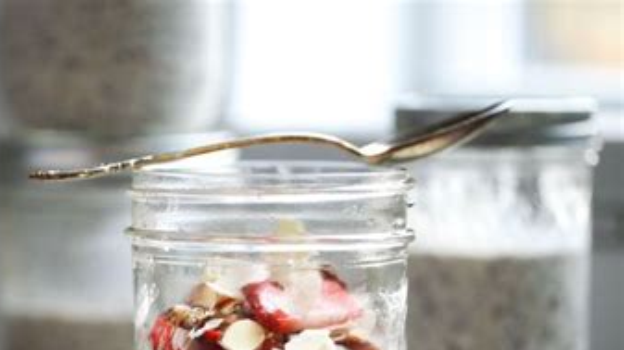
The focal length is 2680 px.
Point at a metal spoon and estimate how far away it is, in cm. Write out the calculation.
Position in the image: (367, 152)
Edges: (30, 175), (508, 108)
Size in the image = √((508 − 30)² + (175 − 108)²) = 483 px
Actual size ≈ 15.3 cm
Distance = focal length × actual size ÷ size in the image = 2680 × 15.3 ÷ 483 = 84.9 cm
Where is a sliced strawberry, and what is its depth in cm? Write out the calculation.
Position in the image: (300, 304)
Edges: (249, 306), (358, 304)
Size in the image = √((358 − 249)² + (306 − 304)²) = 109 px
Actual size ≈ 3.2 cm
Distance = focal length × actual size ÷ size in the image = 2680 × 3.2 ÷ 109 = 78.7 cm
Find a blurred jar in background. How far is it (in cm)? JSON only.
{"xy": [500, 302], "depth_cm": 94.4}
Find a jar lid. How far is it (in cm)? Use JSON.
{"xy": [87, 152], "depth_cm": 100.6}
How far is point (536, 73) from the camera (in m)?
1.228
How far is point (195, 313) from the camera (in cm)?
80.8
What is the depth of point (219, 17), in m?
1.036
